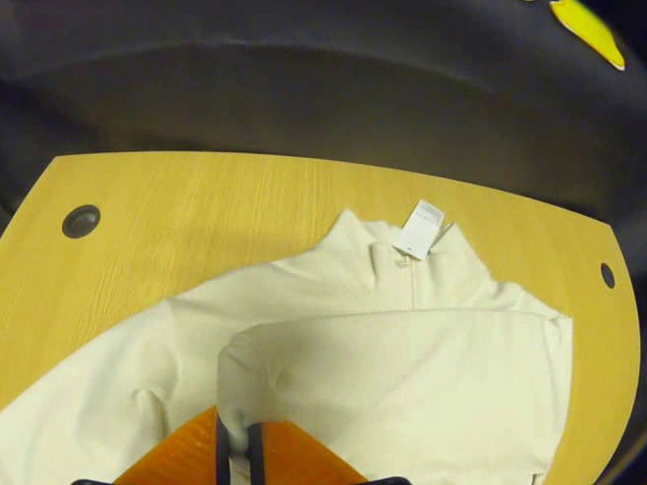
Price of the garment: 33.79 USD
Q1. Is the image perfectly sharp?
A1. No, it's slightly soft

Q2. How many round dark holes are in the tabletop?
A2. Two

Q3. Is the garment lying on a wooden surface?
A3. Yes, it is lying on a wooden surface.

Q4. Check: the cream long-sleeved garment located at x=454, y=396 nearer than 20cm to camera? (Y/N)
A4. N

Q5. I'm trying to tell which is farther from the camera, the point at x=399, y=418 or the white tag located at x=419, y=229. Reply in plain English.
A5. The white tag located at x=419, y=229, I'd say.

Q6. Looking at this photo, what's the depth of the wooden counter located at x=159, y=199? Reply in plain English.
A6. I'd say 36.1cm.

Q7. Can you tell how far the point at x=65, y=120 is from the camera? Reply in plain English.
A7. 31.7cm from the camera.

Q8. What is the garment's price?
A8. 33.79 USD

